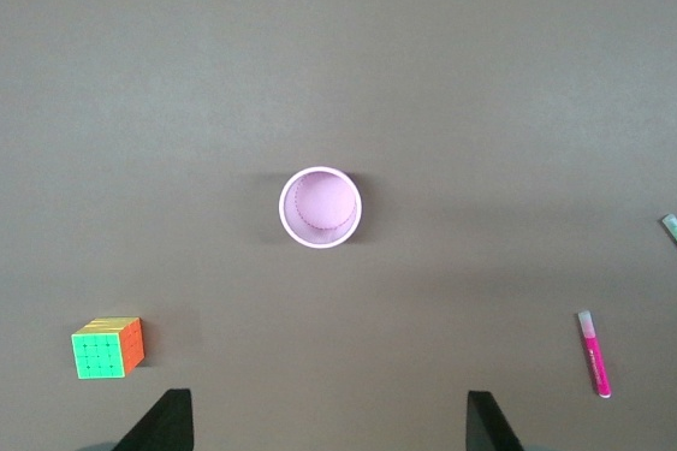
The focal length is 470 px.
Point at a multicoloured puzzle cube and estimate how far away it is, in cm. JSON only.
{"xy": [108, 349], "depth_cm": 57.7}
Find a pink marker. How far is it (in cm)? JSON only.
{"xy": [589, 334], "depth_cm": 63.9}
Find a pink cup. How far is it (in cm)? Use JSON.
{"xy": [320, 205], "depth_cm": 59.4}
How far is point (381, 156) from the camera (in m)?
0.595
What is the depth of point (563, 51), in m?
0.572
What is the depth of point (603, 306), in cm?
63.6
